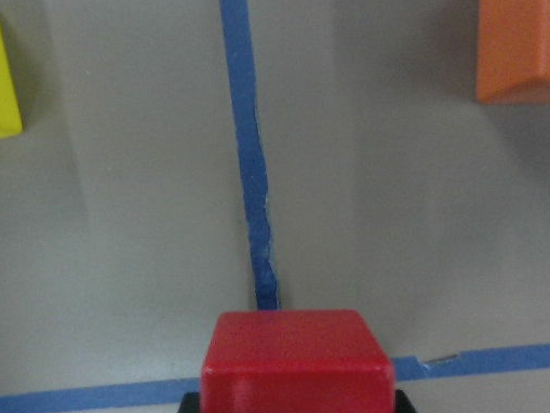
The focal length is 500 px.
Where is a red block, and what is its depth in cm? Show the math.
Position in the image: (297, 394)
Endpoints: (201, 403), (392, 403)
Span in the image = 392 - 201 = 191 px
Physical span ≈ 5.0 cm
Distance from the camera = focal length · physical span / span in the image = 500 · 5.0 / 191 = 13.1 cm
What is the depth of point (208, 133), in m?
0.189
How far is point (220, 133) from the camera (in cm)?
18.9
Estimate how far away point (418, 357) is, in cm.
19.4
